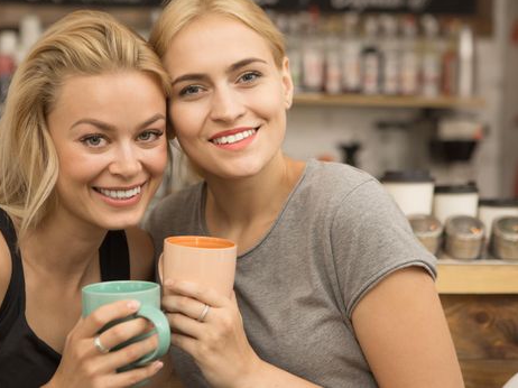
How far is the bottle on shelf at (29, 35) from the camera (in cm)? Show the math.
Edges: (26, 15), (22, 60)
Physical span: about 23.5 cm
Apparent span = sqrt((26 - 22)^2 + (60 - 15)^2) = 45 px
Focal length: about 670 px
Depth = focal length * physical span / apparent span = 670 * 23.5 / 45 = 349.9 cm
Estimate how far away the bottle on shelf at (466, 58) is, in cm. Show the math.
Edges: (466, 26), (466, 97)
Physical span: about 39.0 cm
Apparent span = 97 - 26 = 71 px
Depth = focal length * physical span / apparent span = 670 * 39.0 / 71 = 368.0 cm
